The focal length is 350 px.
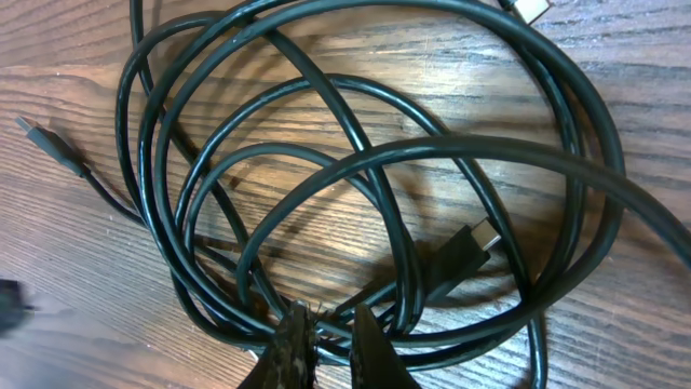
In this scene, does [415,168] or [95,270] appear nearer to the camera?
[415,168]

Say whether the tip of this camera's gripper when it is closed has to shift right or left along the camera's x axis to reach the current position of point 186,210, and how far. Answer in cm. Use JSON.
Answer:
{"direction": "left", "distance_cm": 7.2}

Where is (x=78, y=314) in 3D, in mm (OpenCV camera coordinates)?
(-187, 86, 245)

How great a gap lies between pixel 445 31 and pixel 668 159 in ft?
0.220

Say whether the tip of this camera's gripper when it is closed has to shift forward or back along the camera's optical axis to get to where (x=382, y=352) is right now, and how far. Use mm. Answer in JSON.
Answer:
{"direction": "back", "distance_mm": 28}

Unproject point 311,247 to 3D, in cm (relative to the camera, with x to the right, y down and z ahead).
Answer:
(-1.2, 2.2, 14.2)

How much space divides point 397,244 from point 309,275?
0.054 meters

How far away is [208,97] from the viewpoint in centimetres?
15.2

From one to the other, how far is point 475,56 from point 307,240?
89 millimetres

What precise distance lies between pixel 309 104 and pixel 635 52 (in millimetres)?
96

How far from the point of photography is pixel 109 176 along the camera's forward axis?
7.74 inches

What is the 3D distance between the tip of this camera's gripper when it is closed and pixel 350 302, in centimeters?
4.1

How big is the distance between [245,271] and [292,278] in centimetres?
2.4

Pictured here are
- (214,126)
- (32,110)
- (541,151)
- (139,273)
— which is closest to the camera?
(541,151)

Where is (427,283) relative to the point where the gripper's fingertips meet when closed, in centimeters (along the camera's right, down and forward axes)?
(2.8, -0.6, 1.8)

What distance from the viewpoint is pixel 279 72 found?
0.438 feet

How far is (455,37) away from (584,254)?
0.234 ft

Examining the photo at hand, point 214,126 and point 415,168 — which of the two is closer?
point 415,168

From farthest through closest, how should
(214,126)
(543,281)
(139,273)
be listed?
(139,273) > (214,126) > (543,281)

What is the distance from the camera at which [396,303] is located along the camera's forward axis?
11.2 cm

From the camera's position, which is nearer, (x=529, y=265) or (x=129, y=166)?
(x=529, y=265)

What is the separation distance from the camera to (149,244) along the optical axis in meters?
0.191

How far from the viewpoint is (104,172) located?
198 mm

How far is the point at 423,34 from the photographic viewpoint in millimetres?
107

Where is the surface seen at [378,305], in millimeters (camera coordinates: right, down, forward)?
(14, 42, 132)

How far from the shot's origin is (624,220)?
93 mm

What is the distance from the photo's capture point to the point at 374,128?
0.395 feet
